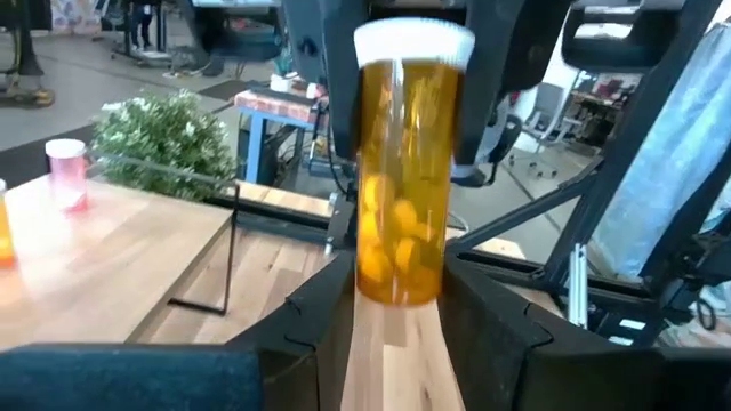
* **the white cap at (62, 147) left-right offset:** 11.0 in left.
